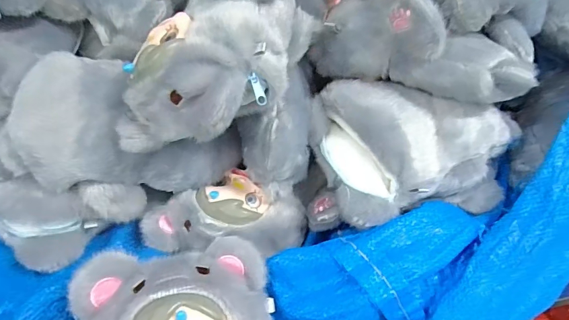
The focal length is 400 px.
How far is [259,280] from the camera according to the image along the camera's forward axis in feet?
0.94

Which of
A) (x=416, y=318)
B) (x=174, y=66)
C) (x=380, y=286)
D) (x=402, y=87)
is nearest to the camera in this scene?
(x=174, y=66)

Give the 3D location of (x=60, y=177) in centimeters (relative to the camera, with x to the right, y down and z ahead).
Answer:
(-16.8, 1.3, 30.2)

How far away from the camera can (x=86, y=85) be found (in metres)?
0.31

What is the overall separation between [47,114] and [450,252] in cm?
32.0

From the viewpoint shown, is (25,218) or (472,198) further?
(472,198)

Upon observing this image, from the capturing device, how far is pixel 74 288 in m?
0.26

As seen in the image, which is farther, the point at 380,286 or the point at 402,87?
the point at 402,87

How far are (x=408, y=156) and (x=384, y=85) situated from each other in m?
0.07

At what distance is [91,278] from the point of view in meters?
0.26

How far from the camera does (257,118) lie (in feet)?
0.97

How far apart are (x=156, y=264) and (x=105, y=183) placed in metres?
0.09

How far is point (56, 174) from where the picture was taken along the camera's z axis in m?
0.30

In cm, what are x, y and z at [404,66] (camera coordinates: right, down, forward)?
(9.6, -7.5, 32.4)

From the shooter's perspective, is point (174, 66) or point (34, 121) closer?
point (174, 66)

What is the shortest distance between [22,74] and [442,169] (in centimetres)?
34.0

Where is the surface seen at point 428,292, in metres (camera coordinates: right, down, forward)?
(0.110, 0.101, 0.308)

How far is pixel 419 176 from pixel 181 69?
0.628ft

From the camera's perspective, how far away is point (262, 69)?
0.26 meters

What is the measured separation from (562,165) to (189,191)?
0.30 meters

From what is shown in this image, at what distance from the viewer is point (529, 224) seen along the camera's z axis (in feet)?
1.01

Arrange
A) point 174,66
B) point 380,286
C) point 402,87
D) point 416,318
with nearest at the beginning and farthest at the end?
point 174,66
point 380,286
point 416,318
point 402,87

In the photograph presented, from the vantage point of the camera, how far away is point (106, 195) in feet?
1.05
